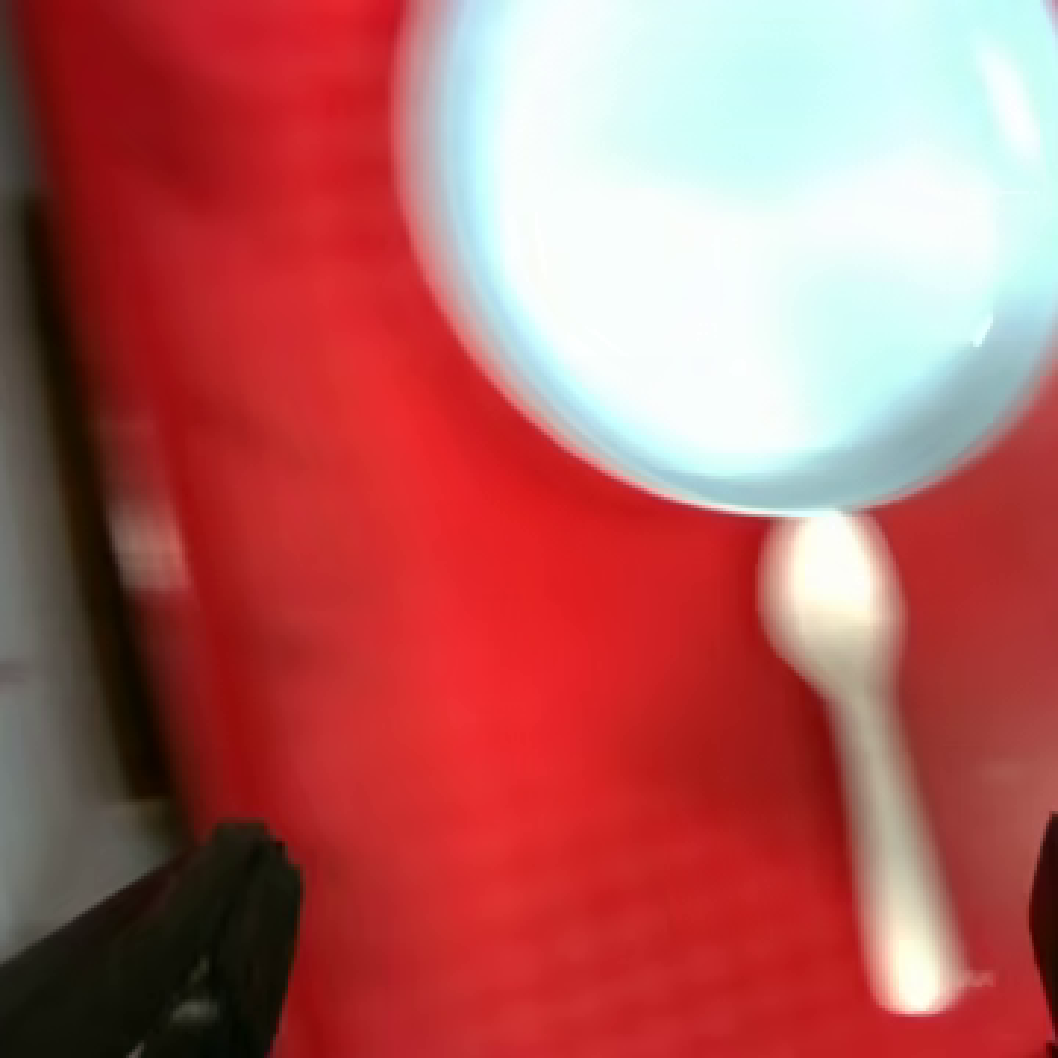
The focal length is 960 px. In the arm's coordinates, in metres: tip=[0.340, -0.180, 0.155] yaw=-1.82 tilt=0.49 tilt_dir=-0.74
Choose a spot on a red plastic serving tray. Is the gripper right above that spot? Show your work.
Red plastic serving tray: pixel (483, 692)
Going straight down, the gripper lands at: (513, 639)
Gap right in the picture ≈ -0.008 m
Gap up in the picture ≈ -0.013 m
Picture right, in the arm's axes = (cos(yaw), sin(yaw)) = (cos(-1.82), sin(-1.82)) = (-0.247, -0.969)
Picture up, in the arm's axes = (-sin(yaw), cos(yaw)) = (0.969, -0.247)
Move = gap right * picture right + gap up * picture up = -0.008 * (-0.247, -0.969) + (-0.013) * (0.969, -0.247) = (-0.011, 0.011) m
New position = tip + move = (0.340, -0.180) + (-0.011, 0.011) = (0.329, -0.169) m
Length of the move = sqrt((-0.011)^2 + 0.011^2) = 0.016 m
Lined up (within 0.02 m)? 0.016 < 0.02, so yes
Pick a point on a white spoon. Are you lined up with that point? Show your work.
White spoon: pixel (830, 589)
Going straight down, the gripper lands at: (513, 639)
Gap right in the picture ≈ 0.086 m
Gap up in the picture ≈ 0.014 m
Picture right, in the arm's axes = (cos(yaw), sin(yaw)) = (cos(-1.82), sin(-1.82)) = (-0.247, -0.969)
Picture up, in the arm's axes = (-sin(yaw), cos(yaw)) = (0.969, -0.247)
Move = gap right * picture right + gap up * picture up = 0.086 * (-0.247, -0.969) + 0.014 * (0.969, -0.247) = (-0.008, -0.087) m
New position = tip + move = (0.340, -0.180) + (-0.008, -0.087) = (0.332, -0.267) m
Length of the move = sqrt((-0.008)^2 + (-0.087)^2) = 0.087 m
Lined up (within 0.02 m)? 0.087 >= 0.02, so no
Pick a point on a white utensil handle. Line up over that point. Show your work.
White utensil handle: pixel (909, 927)
Going straight down, the gripper lands at: (513, 639)
Gap right in the picture ≈ 0.115 m
Gap up in the picture ≈ -0.088 m
Picture right, in the arm's axes = (cos(yaw), sin(yaw)) = (cos(-1.82), sin(-1.82)) = (-0.247, -0.969)
Picture up, in the arm's axes = (-sin(yaw), cos(yaw)) = (0.969, -0.247)
Move = gap right * picture right + gap up * picture up = 0.115 * (-0.247, -0.969) + (-0.088) * (0.969, -0.247) = (-0.114, -0.090) m
New position = tip + move = (0.340, -0.180) + (-0.114, -0.090) = (0.226, -0.270) m
Length of the move = sqrt((-0.114)^2 + (-0.090)^2) = 0.145 m
Lined up to begin with (within 0.02 m)? 0.145 >= 0.02, so no
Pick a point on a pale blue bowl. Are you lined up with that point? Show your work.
Pale blue bowl: pixel (753, 192)
Going straight down, the gripper lands at: (513, 639)
Gap right in the picture ≈ 0.064 m
Gap up in the picture ≈ 0.123 m
Picture right, in the arm's axes = (cos(yaw), sin(yaw)) = (cos(-1.82), sin(-1.82)) = (-0.247, -0.969)
Picture up, in the arm's axes = (-sin(yaw), cos(yaw)) = (0.969, -0.247)
Move = gap right * picture right + gap up * picture up = 0.064 * (-0.247, -0.969) + 0.123 * (0.969, -0.247) = (0.103, -0.092) m
New position = tip + move = (0.340, -0.180) + (0.103, -0.092) = (0.443, -0.272) m
Length of the move = sqrt(0.103^2 + (-0.092)^2) = 0.138 m
Lined up (within 0.02 m)? 0.138 >= 0.02, so no
